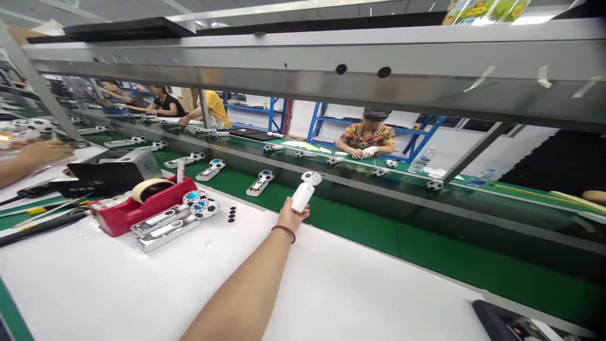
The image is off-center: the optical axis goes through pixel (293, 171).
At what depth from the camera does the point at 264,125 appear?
3.88m

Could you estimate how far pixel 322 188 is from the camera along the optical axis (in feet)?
4.82

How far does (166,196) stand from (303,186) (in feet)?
1.23

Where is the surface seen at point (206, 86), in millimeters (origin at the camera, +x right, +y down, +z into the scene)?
(-712, -922, 1223)

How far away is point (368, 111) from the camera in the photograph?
1066 mm

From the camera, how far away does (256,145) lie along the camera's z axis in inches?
55.57

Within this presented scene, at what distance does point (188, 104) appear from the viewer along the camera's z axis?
500.3 cm

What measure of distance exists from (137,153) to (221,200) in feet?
1.09

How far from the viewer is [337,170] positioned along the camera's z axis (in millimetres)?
1389

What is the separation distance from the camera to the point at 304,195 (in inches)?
16.70

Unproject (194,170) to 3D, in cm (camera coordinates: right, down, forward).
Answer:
(-49.3, -0.3, 74.5)

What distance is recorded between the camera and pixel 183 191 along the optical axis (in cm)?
43.7

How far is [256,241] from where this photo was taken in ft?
1.15

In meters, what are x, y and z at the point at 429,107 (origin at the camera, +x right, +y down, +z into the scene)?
(0.689, -0.426, 0.753)
